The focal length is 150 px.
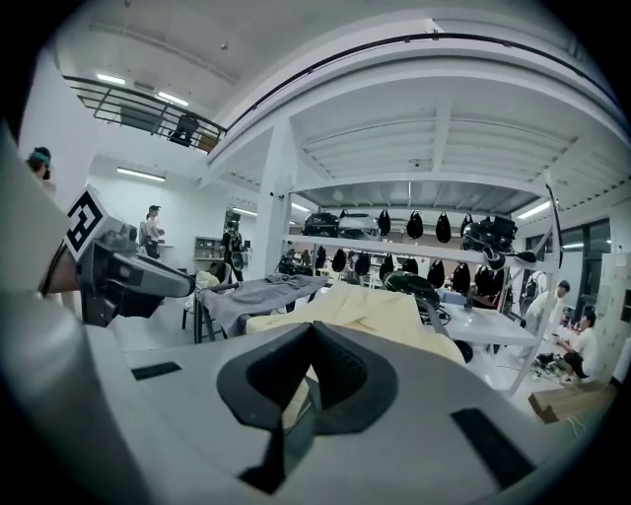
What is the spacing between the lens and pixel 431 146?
1.49 m

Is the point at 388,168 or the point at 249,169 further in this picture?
the point at 249,169

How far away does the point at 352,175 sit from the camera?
280.3cm

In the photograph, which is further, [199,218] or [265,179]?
[199,218]

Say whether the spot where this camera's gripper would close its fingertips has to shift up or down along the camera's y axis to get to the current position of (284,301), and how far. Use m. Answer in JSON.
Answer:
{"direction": "down", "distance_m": 0.137}

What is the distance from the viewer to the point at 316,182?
3.654 feet

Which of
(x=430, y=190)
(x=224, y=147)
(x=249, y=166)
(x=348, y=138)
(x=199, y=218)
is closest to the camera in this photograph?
(x=430, y=190)

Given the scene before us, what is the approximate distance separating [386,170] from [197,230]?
4.89 meters

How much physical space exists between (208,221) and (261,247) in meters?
3.81

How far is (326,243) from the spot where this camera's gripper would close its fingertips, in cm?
93.8

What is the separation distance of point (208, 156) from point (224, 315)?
3.77m

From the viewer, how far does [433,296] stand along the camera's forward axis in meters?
0.71

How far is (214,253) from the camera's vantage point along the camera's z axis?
4026 millimetres

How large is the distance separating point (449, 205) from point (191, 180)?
17.634 feet

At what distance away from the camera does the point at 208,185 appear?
3677mm

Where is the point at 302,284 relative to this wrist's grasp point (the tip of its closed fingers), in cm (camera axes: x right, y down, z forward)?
(-5.5, 11.0, 57.2)

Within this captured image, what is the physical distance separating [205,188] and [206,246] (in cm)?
169.1

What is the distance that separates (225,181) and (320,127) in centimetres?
274.8

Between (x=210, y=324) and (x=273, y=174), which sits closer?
(x=210, y=324)

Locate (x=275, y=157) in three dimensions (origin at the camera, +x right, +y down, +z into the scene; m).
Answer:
(-0.381, -0.880, 1.272)

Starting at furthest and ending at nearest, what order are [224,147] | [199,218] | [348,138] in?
[199,218], [224,147], [348,138]

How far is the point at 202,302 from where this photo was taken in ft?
1.31

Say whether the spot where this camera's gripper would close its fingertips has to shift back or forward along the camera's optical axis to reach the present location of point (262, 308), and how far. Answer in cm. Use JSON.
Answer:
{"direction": "forward", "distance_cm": 33.2}

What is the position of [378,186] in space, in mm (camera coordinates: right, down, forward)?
(442, -441, 966)

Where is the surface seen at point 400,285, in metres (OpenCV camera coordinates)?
(0.533, 0.227, 0.846)

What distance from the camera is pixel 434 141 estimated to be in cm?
135.8

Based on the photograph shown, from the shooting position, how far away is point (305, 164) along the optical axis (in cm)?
229.9
